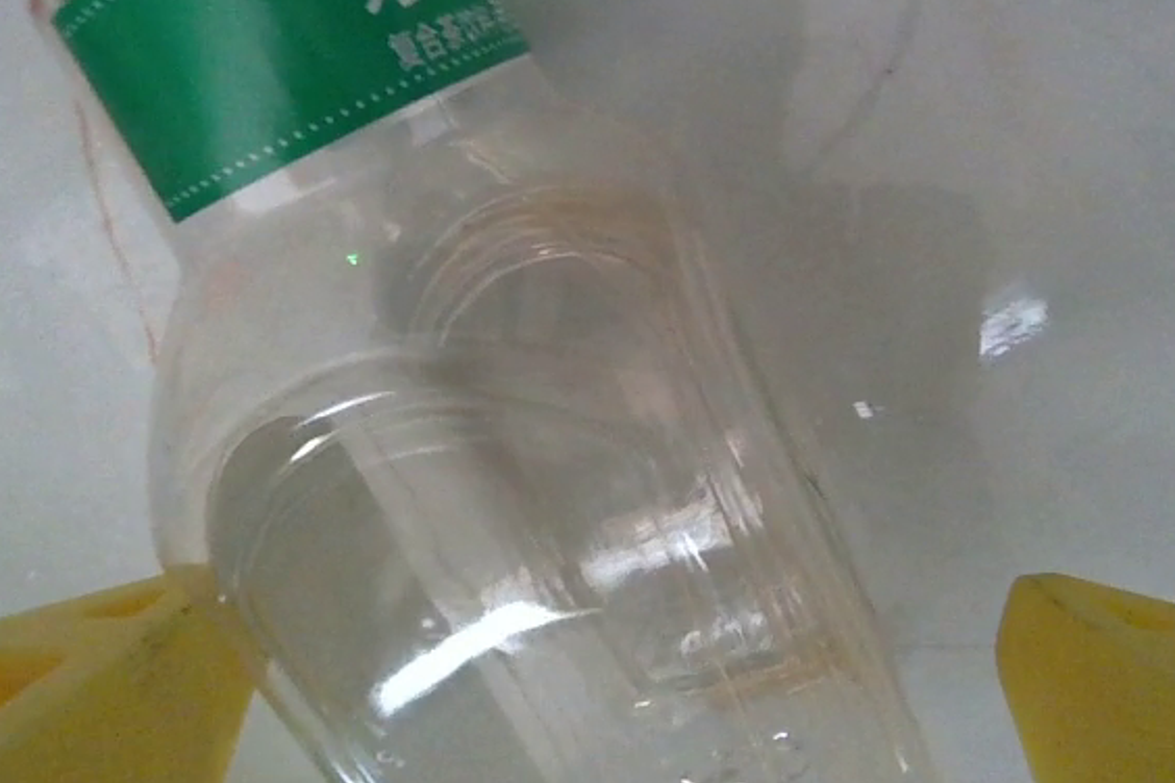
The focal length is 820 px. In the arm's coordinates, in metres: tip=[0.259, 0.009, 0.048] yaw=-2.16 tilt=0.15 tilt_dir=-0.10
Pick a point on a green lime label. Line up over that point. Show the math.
Green lime label: at (323, 3)
Going straight down, the gripper lands at: (641, 498)
Error right in the picture ≈ -0.033 m
Error up in the picture ≈ 0.065 m
Picture right, in the arm's axes = (cos(yaw), sin(yaw)) = (cos(-2.16), sin(-2.16)) = (-0.556, -0.831)
Picture up, in the arm's axes = (-sin(yaw), cos(yaw)) = (0.831, -0.556)
Move = error right · picture right + error up · picture up = -0.033 · (-0.556, -0.831) + 0.065 · (0.831, -0.556) = (0.072, -0.009) m
Goal = tip + move = (0.259, 0.009) + (0.072, -0.009) = (0.331, 0.000) m
Length of the move = √(0.072² + (-0.009)²) = 0.073 m
Already lined up (within 0.02 m)? 0.073 ≥ 0.02, so no
